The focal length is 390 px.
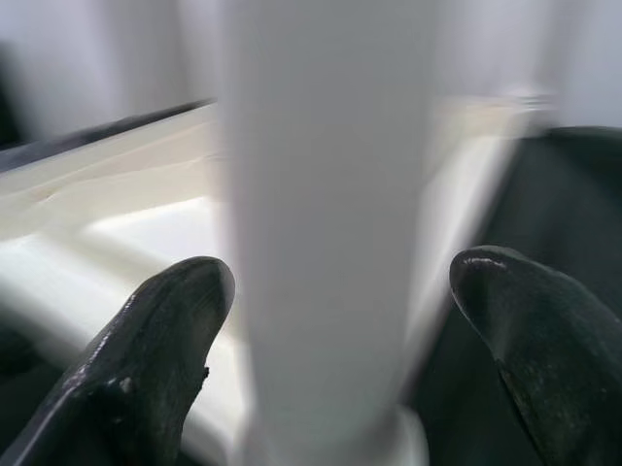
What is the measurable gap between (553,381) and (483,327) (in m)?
0.022

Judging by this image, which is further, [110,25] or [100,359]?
[110,25]

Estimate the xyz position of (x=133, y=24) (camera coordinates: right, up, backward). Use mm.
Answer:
(-370, 424, -821)

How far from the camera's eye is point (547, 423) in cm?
6.5

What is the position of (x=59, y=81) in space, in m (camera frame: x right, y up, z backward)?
(-0.531, 0.311, -0.832)

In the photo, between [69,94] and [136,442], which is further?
[69,94]

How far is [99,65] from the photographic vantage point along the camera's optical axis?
83.6cm

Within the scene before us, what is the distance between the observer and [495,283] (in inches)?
3.23

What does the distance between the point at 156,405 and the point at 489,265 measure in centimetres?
7.0

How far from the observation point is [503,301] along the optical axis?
79mm

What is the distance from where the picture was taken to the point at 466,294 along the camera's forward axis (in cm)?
9.1

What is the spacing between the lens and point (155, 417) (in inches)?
2.47

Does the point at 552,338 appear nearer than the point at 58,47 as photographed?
Yes

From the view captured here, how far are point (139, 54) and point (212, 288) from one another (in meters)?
0.911

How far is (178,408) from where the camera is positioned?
0.227 feet

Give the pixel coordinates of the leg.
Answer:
[325, 242]

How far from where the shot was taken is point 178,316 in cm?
7.2
